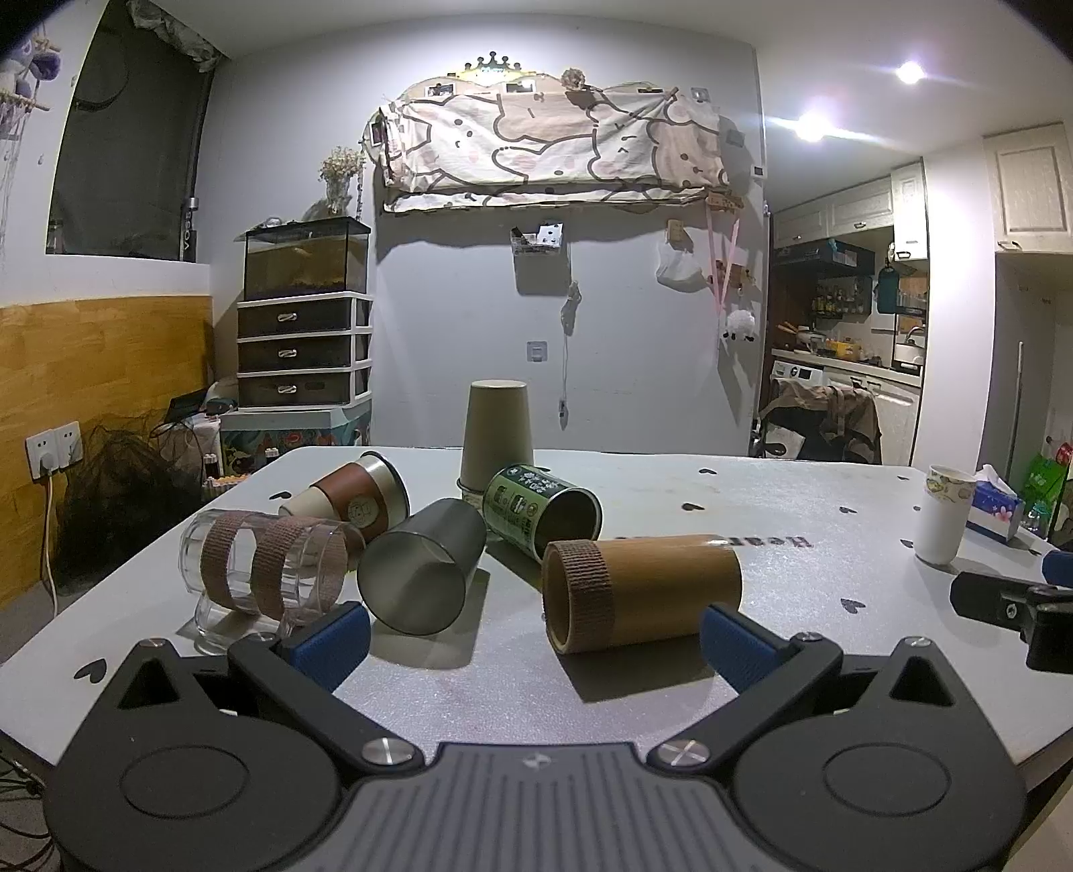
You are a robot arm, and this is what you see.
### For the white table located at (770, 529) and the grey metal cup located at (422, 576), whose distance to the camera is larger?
The white table

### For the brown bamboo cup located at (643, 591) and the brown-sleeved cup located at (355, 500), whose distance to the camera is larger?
The brown-sleeved cup

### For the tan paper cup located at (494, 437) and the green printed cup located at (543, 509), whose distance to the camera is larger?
The tan paper cup

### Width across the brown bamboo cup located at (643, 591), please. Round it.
0.07m

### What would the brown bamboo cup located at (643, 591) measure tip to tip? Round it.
0.13m

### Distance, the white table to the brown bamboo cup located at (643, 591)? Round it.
0.30m

